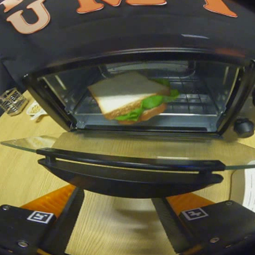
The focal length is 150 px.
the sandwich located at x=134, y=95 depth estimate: 22.7 cm
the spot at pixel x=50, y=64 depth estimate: 17.9 cm
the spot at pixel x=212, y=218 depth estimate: 6.5 cm
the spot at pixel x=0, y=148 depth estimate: 40.2 cm
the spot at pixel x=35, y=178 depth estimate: 29.8 cm
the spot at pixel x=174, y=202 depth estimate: 9.9 cm
